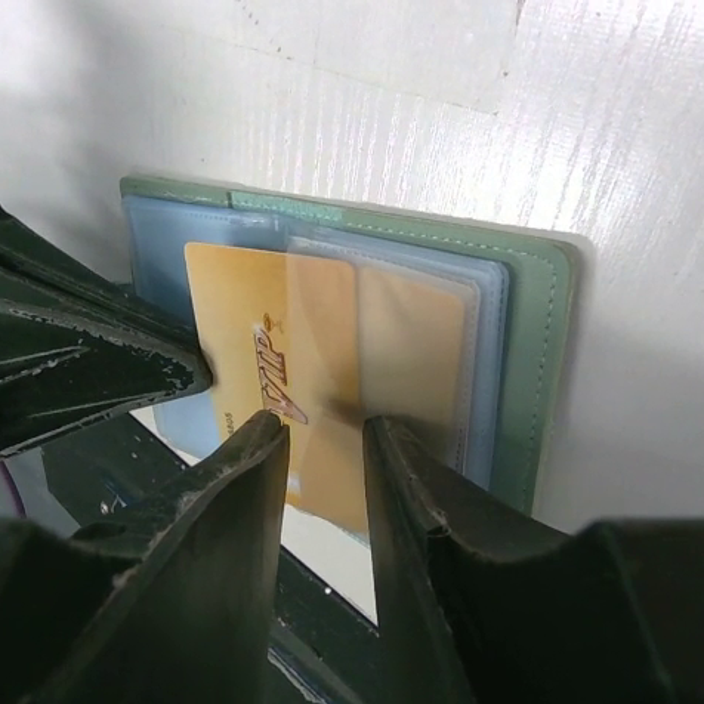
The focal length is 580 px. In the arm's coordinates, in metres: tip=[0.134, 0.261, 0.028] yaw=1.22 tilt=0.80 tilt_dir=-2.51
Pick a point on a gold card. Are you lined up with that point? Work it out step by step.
Gold card: at (275, 314)
Going straight down, the gripper lands at: (354, 406)
Gap right in the picture ≈ -0.027 m
Gap up in the picture ≈ 0.020 m
Picture right, in the arm's axes = (cos(yaw), sin(yaw)) = (cos(1.22), sin(1.22)) = (0.344, 0.939)
Picture up, in the arm's axes = (-sin(yaw), cos(yaw)) = (-0.939, 0.344)
Move = gap right × picture right + gap up × picture up = -0.027 × (0.344, 0.939) + 0.020 × (-0.939, 0.344) = (-0.028, -0.018) m
New position = tip + move = (0.134, 0.261) + (-0.028, -0.018) = (0.106, 0.243) m
Distance to move = √((-0.028)² + (-0.018)²) = 0.033 m
Lined up (within 0.02 m)? 0.033 ≥ 0.02, so no
